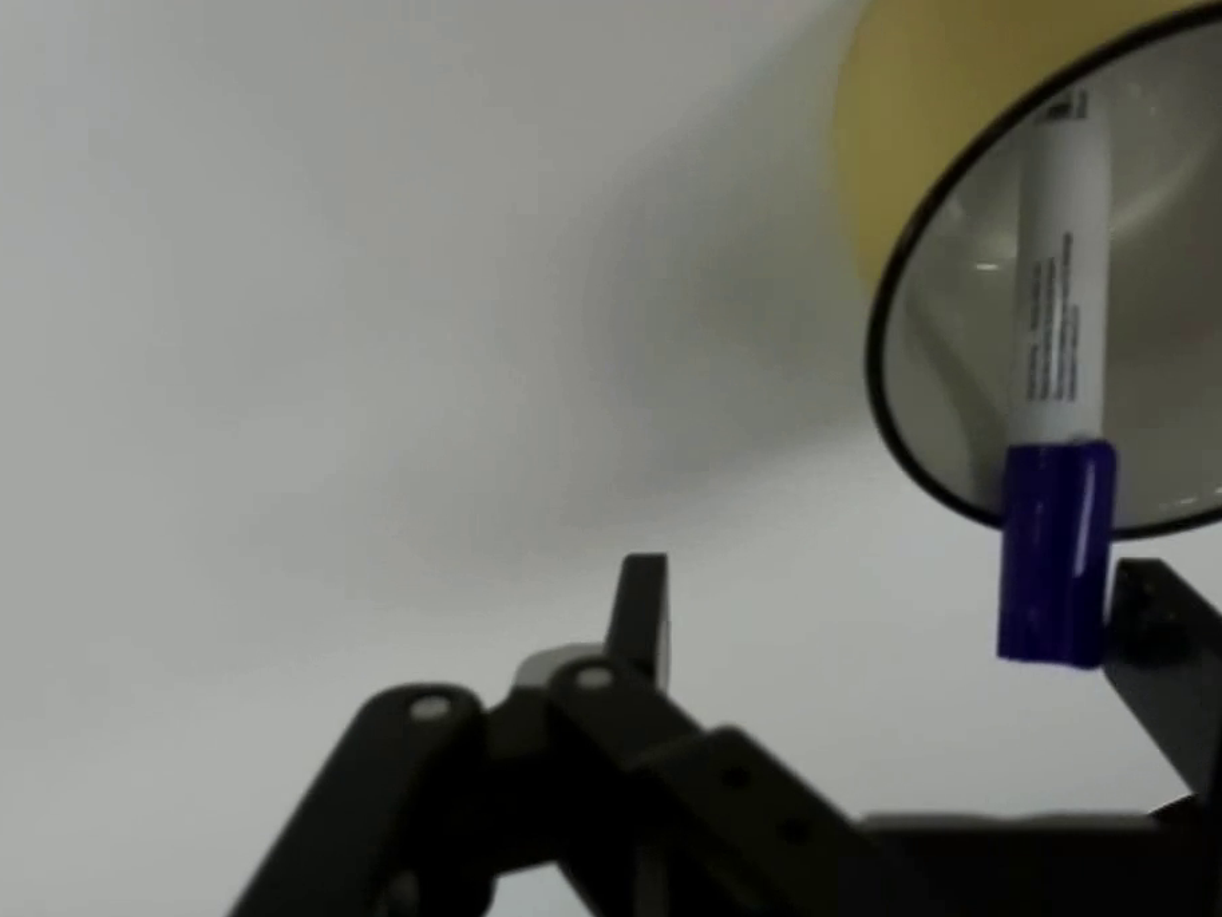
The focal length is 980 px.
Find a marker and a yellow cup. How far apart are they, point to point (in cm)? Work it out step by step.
Marker: pixel (1064, 307), depth ≈ 17.2 cm
Yellow cup: pixel (942, 119), depth ≈ 14.1 cm
Offset across the image ≈ 3.6 cm
Depth offset = 17.2 - 14.1 = 3.1 cm
Straight-line distance = sqrt(offset across the image^2 + depth offset^2) = sqrt(3.6^2 + 3.1^2) = 4.8 cm
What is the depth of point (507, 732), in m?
0.117
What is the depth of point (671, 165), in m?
0.223
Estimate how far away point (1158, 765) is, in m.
0.435
